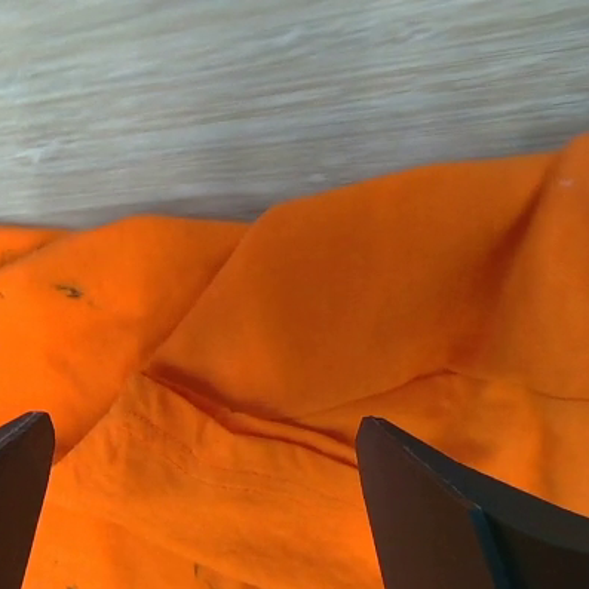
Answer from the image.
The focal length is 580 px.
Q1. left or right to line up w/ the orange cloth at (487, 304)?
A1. right

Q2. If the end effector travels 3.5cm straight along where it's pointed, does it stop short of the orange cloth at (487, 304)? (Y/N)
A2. N

